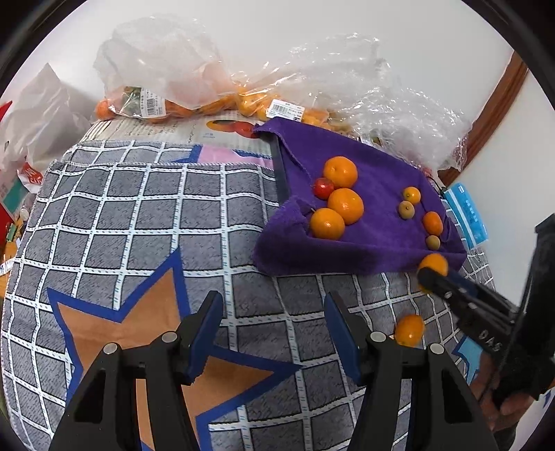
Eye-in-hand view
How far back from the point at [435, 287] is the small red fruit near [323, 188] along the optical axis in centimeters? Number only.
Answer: 8.4
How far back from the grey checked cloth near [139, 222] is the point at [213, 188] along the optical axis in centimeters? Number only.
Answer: 4.4
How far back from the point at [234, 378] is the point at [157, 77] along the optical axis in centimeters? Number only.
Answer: 2.1
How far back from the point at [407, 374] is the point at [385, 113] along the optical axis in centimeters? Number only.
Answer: 24.2
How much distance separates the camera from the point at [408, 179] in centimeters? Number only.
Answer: 34.2
